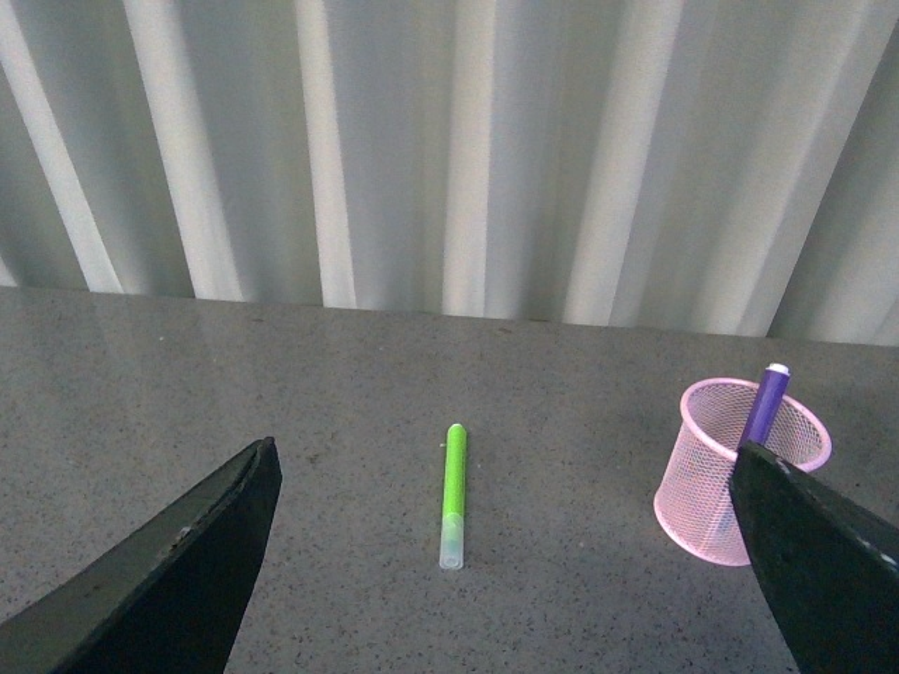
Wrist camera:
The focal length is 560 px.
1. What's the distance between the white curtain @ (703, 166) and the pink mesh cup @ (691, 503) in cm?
~38.1cm
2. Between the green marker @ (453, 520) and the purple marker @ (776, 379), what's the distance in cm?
~24.1cm
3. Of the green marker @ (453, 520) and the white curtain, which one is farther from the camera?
the white curtain
